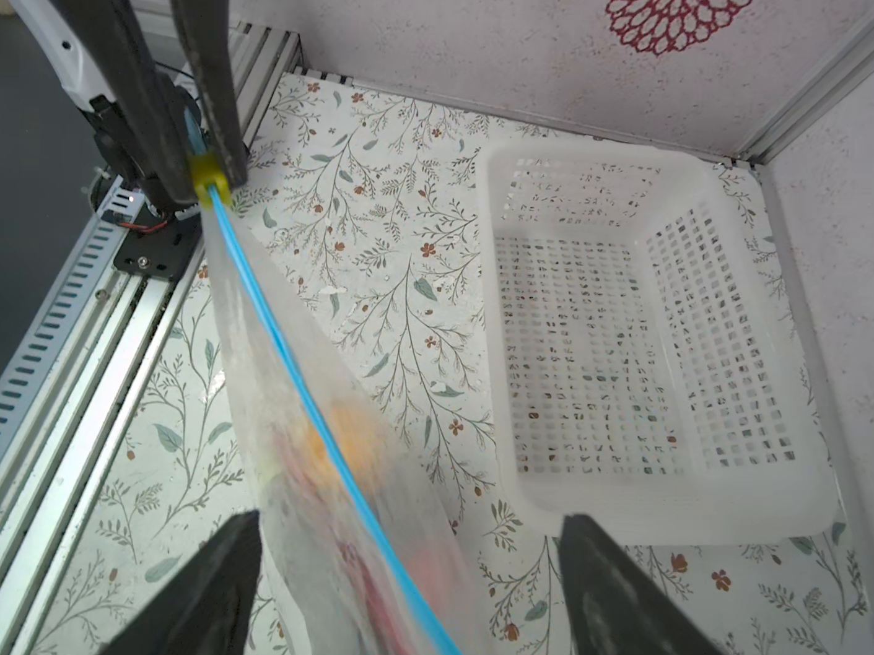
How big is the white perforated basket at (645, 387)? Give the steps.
Physical span ≈ 35.9 cm
Edges: (641, 147), (671, 544)
Apparent span = √((671 − 641)² + (544 − 147)²) = 398 px
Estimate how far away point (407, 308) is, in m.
0.46
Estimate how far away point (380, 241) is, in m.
0.49
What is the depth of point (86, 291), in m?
0.43
